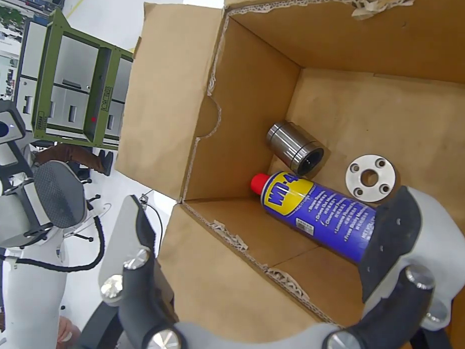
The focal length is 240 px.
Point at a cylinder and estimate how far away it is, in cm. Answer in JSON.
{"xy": [296, 150], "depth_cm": 31.2}
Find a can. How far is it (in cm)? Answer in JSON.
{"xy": [314, 211], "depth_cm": 28.0}
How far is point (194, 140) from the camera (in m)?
0.29
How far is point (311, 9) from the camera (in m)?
0.19
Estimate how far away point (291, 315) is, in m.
0.19
